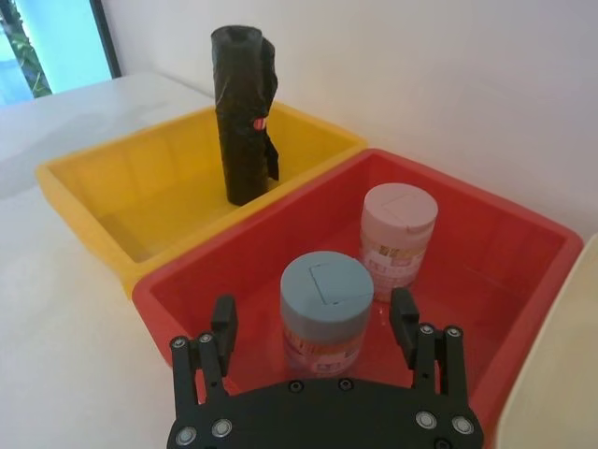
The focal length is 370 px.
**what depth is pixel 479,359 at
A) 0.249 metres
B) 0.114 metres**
A

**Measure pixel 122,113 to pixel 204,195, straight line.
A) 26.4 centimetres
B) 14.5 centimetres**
A

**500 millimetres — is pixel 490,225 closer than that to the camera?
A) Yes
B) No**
A

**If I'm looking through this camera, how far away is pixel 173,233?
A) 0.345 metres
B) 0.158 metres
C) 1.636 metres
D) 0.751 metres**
A

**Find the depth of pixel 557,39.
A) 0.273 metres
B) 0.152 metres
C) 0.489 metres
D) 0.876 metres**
A

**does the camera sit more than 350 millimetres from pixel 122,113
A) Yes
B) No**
A

